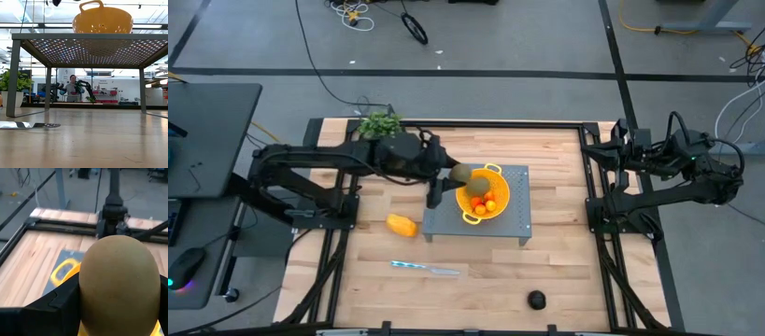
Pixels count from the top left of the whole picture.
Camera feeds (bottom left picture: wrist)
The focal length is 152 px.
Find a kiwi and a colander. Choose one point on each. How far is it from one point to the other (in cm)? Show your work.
Kiwi: at (120, 283), depth ≈ 7.0 cm
Colander: at (64, 270), depth ≈ 24.6 cm
Offset across the image ≈ 7.3 cm
Depth offset = 24.6 - 7.0 = 17.6 cm
Distance = √(offset across the image² + depth offset²) = √(7.3² + 17.6²) = 19.1 cm
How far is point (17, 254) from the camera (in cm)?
55.2
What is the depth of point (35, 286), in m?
0.466
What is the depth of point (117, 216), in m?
0.571
